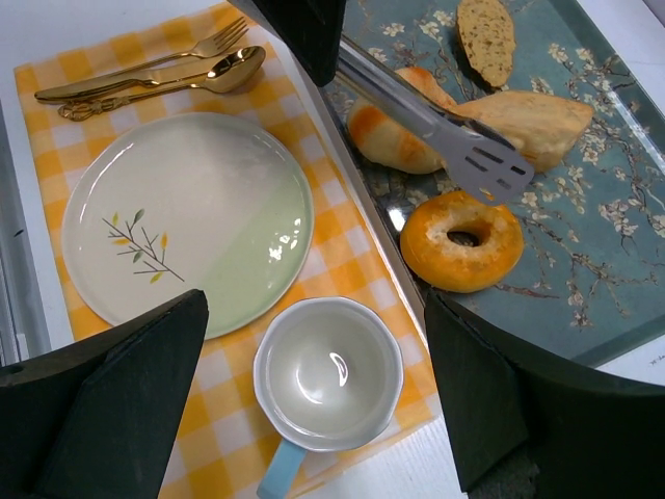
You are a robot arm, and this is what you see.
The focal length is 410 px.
| fingertip distance (the blue cup) | 18 cm. |
| the flat slice L/R of the jaws | Right. |
| the flat slice forward distance from tips along the gripper's pointing direction | 35 cm. |
